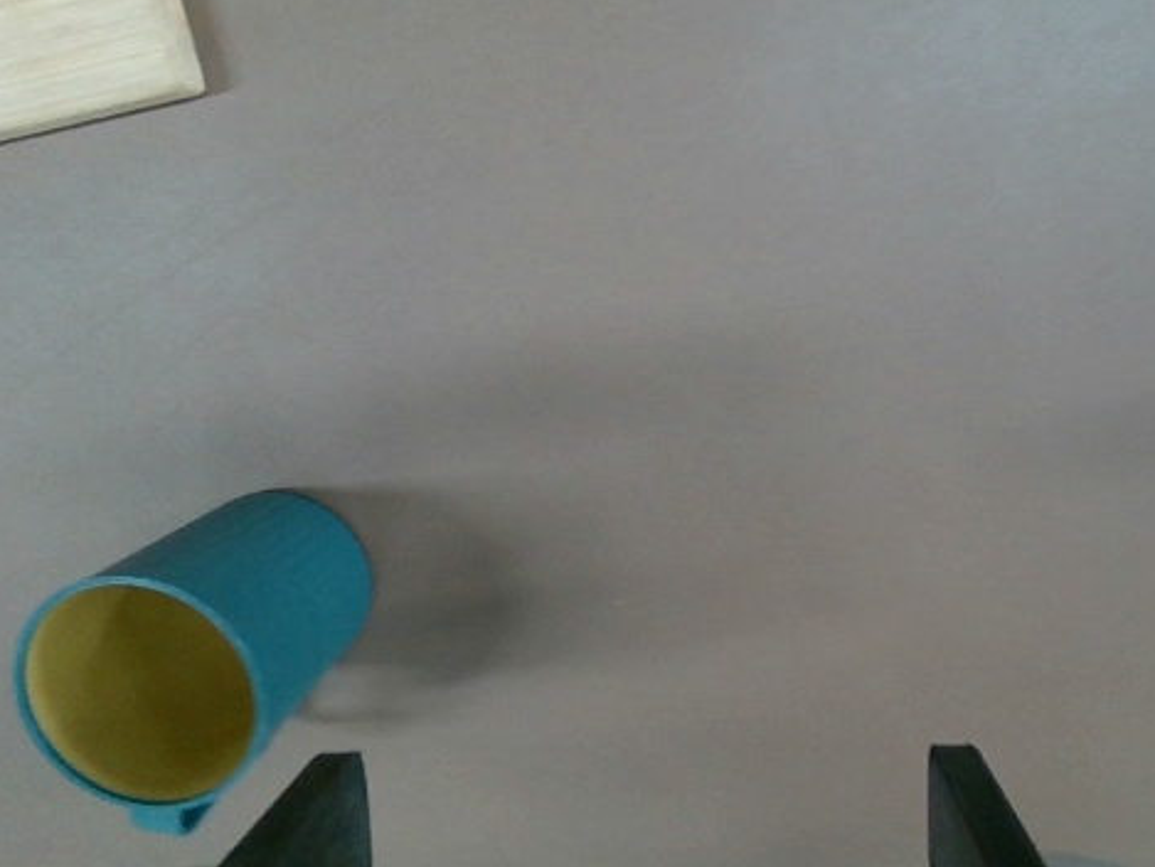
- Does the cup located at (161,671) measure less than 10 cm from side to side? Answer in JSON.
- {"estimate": true}
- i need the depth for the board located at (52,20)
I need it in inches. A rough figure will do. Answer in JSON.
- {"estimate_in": 13}
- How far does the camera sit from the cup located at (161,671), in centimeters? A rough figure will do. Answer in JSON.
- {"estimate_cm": 35}
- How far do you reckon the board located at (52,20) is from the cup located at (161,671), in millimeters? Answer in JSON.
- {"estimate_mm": 238}
